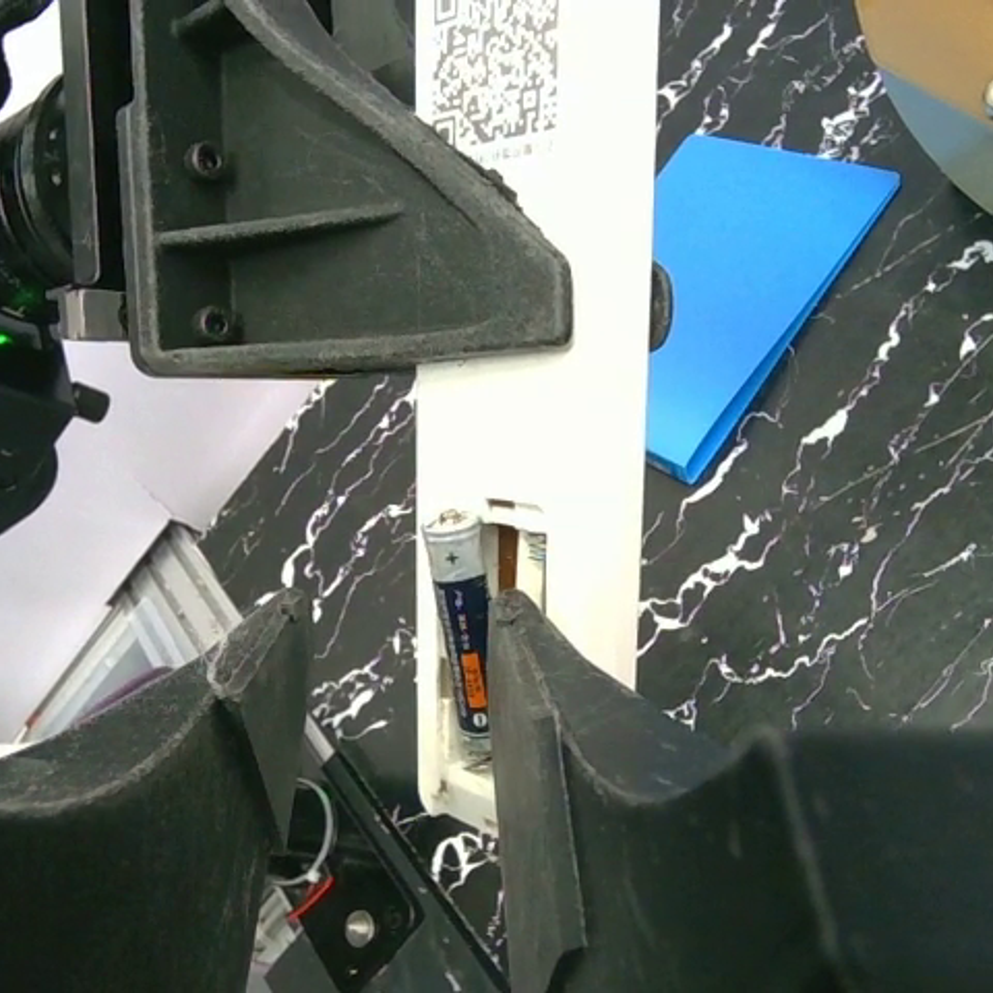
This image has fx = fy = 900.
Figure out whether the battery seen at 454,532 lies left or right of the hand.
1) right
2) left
1
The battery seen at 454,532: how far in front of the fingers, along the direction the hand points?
0.8 centimetres
